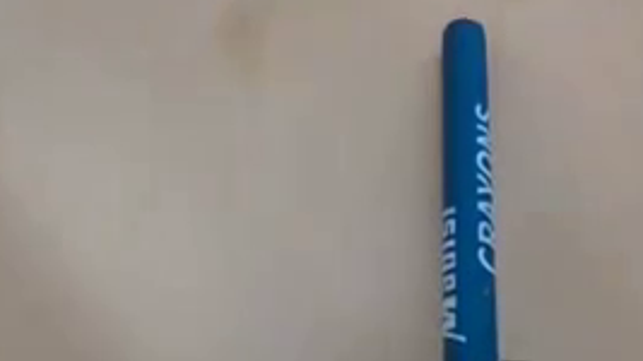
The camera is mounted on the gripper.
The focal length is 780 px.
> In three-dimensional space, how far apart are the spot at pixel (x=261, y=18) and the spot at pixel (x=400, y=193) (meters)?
0.043 m.
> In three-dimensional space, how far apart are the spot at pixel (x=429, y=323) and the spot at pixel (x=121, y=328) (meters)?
0.053 m.
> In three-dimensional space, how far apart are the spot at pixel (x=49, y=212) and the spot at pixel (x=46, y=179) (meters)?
0.006 m.
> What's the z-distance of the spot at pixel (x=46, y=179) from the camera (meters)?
0.145 m.
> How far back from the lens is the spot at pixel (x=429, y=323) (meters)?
0.132 m.
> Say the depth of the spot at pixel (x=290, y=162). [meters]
0.143 m.
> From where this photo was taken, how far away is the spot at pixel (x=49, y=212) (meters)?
0.143 m.
